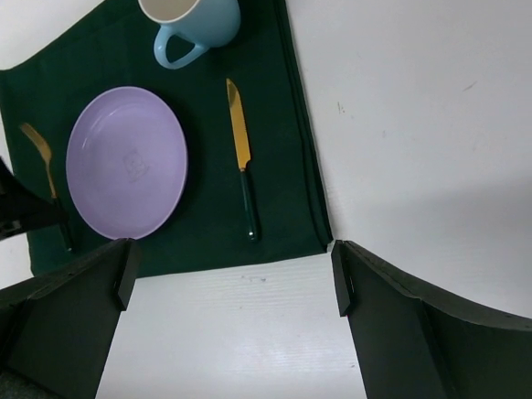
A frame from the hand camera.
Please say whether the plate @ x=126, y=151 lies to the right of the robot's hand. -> nope
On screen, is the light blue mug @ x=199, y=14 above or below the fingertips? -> above
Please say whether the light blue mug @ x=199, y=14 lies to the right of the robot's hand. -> nope
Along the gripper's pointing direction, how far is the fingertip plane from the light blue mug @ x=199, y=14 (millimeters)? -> 279 millimeters
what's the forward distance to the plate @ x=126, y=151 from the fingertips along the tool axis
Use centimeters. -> 28.4 centimeters
